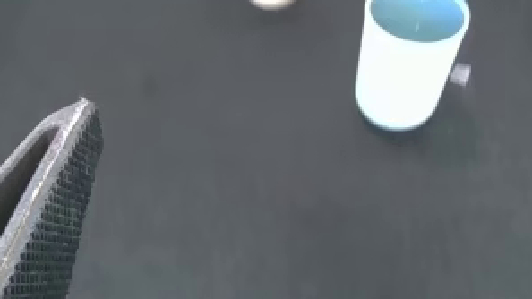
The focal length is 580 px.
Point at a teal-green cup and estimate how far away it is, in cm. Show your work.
Location: (407, 51)
Edges: (363, 36), (449, 70)
Span in the image = sqrt((449 - 363)**2 + (70 - 36)**2) = 92 px
Physical span ~ 6.5 cm
Depth = focal length * physical span / span in the image = 580 * 6.5 / 92 = 41.0 cm
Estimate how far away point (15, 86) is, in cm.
50.8
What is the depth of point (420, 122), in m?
0.458
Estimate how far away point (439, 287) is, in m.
0.383
